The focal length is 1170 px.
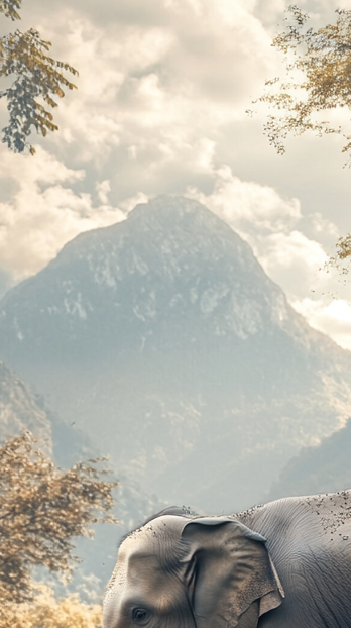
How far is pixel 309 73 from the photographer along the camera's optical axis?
16562 millimetres

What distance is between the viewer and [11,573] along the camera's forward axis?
19189 mm

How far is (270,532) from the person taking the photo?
8.34 m

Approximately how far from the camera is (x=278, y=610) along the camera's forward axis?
25.9 ft

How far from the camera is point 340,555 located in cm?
798

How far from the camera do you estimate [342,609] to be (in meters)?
7.88

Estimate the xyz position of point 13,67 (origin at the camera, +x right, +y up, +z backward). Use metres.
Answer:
(-2.07, 3.15, -16.00)

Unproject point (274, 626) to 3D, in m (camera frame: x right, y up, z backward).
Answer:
(0.68, -2.16, -7.92)

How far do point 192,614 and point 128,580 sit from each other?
0.52 m

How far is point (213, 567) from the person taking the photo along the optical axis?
8.04 metres

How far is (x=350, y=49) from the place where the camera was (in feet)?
54.2

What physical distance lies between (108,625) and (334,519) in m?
1.79

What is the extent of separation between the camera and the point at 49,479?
64.0ft

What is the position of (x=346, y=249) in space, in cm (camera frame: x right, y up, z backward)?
(231, 86, -1598)
